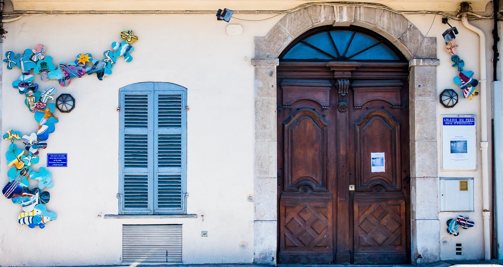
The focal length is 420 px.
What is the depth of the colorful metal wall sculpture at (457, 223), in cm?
562.5
